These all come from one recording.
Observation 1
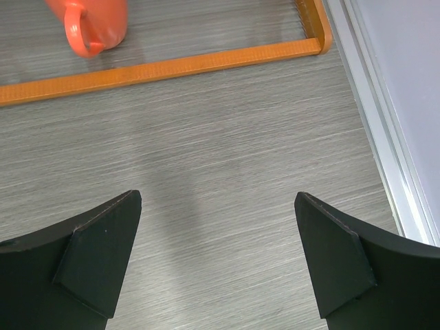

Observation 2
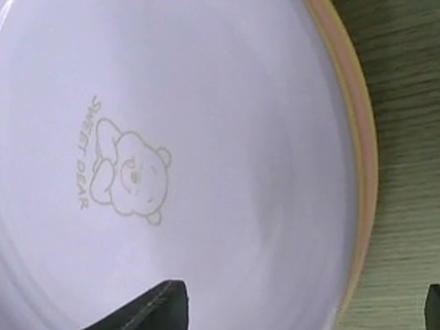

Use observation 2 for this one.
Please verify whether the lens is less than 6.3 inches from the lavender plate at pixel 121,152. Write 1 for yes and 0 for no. 0
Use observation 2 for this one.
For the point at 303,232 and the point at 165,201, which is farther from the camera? point at 165,201
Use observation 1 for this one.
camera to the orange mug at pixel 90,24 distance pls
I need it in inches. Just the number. 10.1
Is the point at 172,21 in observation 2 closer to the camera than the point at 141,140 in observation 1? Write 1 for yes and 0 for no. 1
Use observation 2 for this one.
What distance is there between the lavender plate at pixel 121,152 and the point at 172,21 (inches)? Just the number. 2.2
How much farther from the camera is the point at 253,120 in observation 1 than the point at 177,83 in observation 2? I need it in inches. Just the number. 5.5
